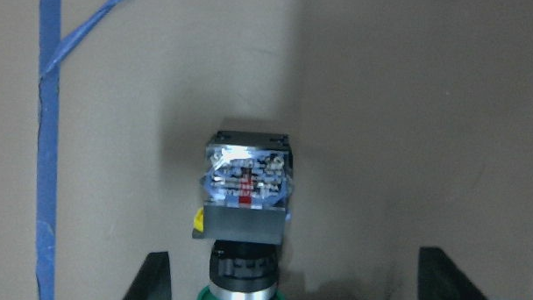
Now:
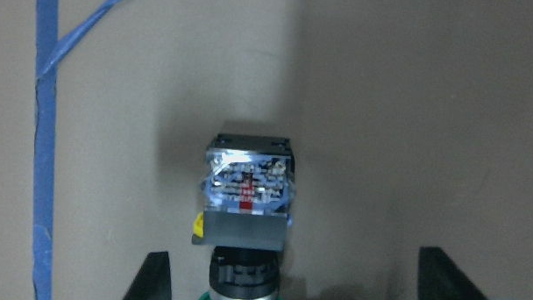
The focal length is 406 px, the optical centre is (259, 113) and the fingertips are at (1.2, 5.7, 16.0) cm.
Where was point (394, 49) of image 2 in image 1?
[390, 47]
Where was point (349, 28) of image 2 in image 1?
[345, 27]
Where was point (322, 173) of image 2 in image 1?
[320, 168]
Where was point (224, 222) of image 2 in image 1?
[224, 216]
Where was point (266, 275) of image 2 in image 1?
[265, 269]
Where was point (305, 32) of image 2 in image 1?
[302, 31]
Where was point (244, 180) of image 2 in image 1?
[243, 175]
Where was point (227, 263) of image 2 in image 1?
[227, 257]
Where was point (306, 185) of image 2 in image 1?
[304, 180]
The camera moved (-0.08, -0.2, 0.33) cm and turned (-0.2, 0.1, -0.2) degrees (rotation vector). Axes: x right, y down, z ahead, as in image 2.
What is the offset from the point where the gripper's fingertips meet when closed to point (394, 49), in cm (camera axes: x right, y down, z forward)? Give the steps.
Same point in image 1: (390, 47)
Lens distortion: small
With the camera's turn undone = (390, 47) rotated by (0.2, -0.1, 0.2) degrees = (390, 46)
Parallax in x = 390 − 394 = -4 px, too small to triangulate
Depth by eye ≈ 17.4 cm
Right of the camera = (x − centre x) × depth / focal length = (394 − 259) × 17.4 / 406 = 5.8 cm
Down from the camera = (y − centre y) × depth / focal length = (49 − 113) × 17.4 / 406 = -2.7 cm
Offset = (right, down, depth) − fingertips = (5.8, -2.7, 17.4) − (1.2, 5.7, 16.0) = (4.6, -8.4, 1.4) cm
Between the fingers? no
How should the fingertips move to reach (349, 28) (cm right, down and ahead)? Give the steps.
Same point in image 1: (345, 27)
Lens distortion: small
With the camera's turn undone = (345, 27) rotated by (0.2, -0.1, 0.2) degrees = (345, 26)
Parallax in x = 345 − 349 = -4 px, too small to triangulate
Depth by eye ≈ 17.3 cm
Right of the camera = (x − centre x) × depth / focal length = (349 − 259) × 17.3 / 406 = 3.8 cm
Down from the camera = (y − centre y) × depth / focal length = (28 − 113) × 17.3 / 406 = -3.6 cm
Offset = (right, down, depth) − fingertips = (3.8, -3.6, 17.3) − (1.2, 5.7, 16.0) = (2.6, -9.3, 1.3) cm
Between the fingers? no
